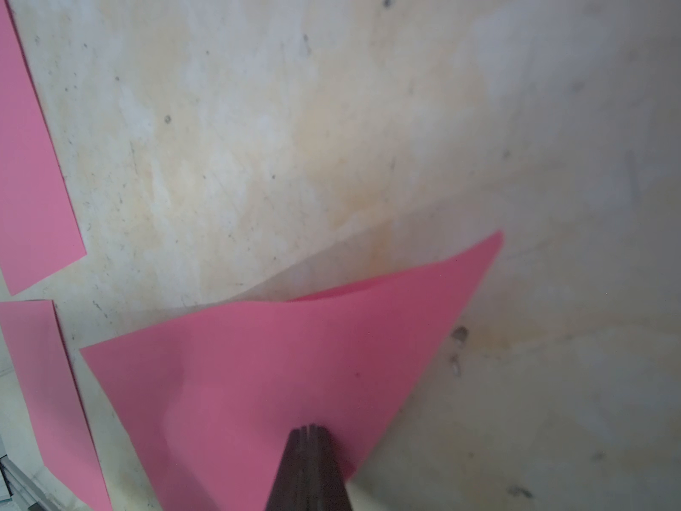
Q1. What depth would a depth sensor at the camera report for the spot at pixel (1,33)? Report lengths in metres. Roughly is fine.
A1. About 0.13 m.

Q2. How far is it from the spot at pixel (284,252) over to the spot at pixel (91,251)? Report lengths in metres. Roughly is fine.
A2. About 0.12 m.

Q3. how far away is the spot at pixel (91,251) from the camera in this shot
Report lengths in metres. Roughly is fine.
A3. About 0.13 m.

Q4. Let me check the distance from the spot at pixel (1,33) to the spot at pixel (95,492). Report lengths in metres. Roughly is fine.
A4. About 0.27 m.

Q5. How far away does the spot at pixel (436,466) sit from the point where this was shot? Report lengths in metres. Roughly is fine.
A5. About 0.07 m.

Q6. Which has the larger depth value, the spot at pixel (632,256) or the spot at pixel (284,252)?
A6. The spot at pixel (284,252).

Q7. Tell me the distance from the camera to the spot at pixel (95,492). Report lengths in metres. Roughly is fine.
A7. About 0.19 m.

